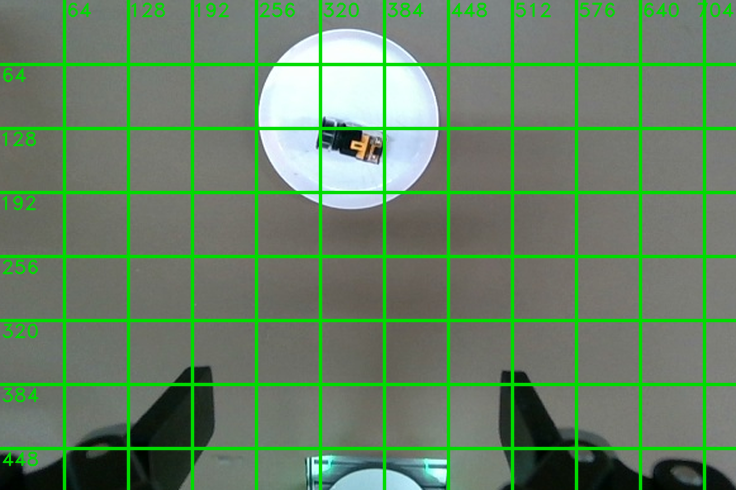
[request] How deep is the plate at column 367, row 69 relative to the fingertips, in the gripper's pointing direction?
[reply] Around 36.1cm.
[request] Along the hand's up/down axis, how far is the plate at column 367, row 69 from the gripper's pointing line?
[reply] Up: 15.7cm.
